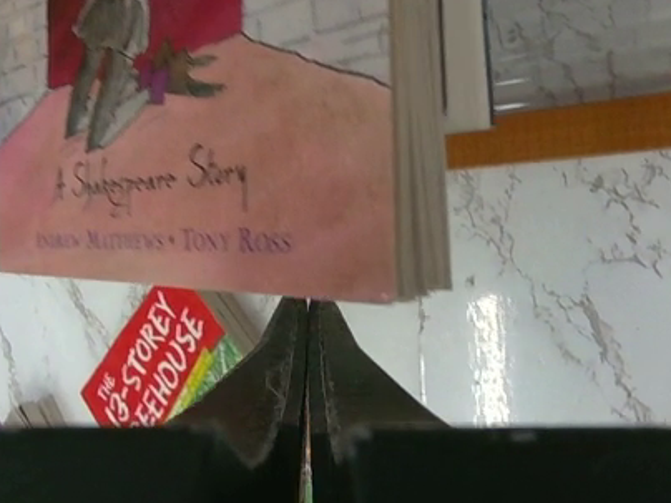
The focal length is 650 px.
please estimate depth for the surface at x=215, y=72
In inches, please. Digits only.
4.5
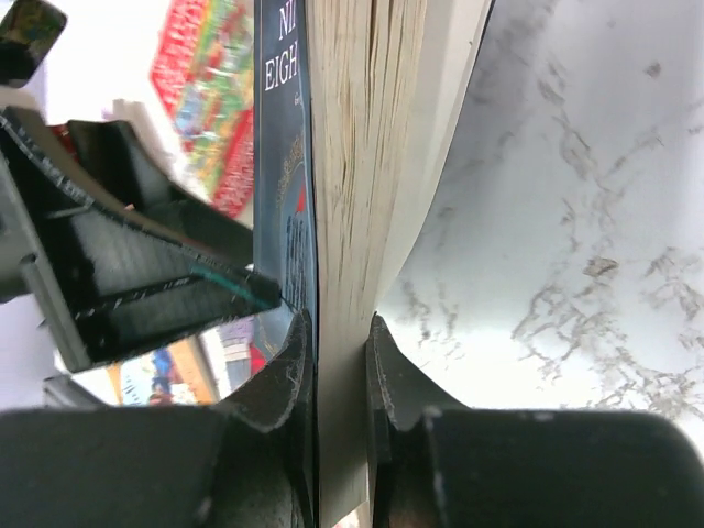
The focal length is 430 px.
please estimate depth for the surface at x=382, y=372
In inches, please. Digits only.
3.7
